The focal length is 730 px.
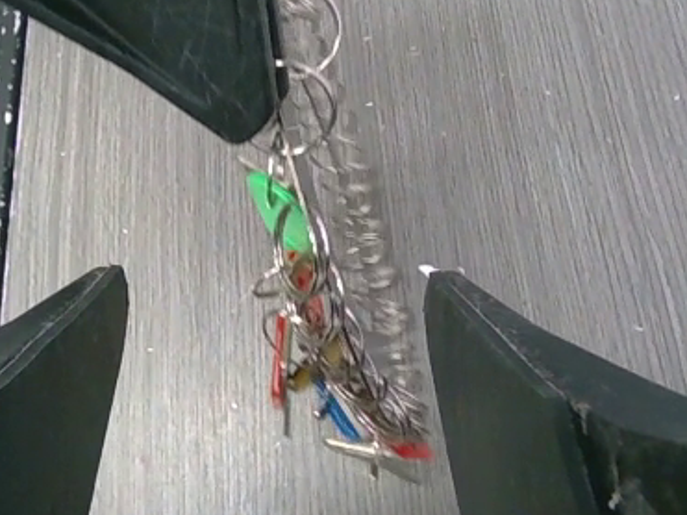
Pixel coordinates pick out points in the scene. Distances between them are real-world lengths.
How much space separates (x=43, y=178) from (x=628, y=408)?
1.020 feet

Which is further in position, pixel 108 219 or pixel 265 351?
pixel 108 219

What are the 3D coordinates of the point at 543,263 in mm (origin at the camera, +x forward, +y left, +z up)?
(305, -81, -2)

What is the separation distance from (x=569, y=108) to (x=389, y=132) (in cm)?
7.8

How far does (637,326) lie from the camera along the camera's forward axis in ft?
0.97

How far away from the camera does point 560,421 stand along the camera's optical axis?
83mm

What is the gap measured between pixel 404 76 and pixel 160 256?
0.14 m

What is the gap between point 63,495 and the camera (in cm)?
11.0

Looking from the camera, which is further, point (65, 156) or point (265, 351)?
point (65, 156)

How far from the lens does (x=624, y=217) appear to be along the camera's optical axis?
1.007 ft

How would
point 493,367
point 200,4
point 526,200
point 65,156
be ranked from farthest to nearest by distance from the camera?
1. point 65,156
2. point 526,200
3. point 200,4
4. point 493,367

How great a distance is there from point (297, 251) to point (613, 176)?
18.7cm

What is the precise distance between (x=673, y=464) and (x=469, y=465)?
0.214 feet

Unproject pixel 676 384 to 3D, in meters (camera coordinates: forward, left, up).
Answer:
(0.289, -0.125, -0.047)

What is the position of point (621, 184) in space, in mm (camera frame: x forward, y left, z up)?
(311, -115, 31)

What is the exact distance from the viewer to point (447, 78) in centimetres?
33.0

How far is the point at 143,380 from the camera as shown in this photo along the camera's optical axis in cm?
30.5

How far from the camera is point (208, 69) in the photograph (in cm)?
13.9

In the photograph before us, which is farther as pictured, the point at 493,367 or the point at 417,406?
the point at 417,406

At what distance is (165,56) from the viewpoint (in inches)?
5.39

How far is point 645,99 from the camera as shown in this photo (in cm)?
32.0

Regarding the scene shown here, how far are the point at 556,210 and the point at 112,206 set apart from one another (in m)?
0.20

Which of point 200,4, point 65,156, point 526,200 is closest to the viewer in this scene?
point 200,4
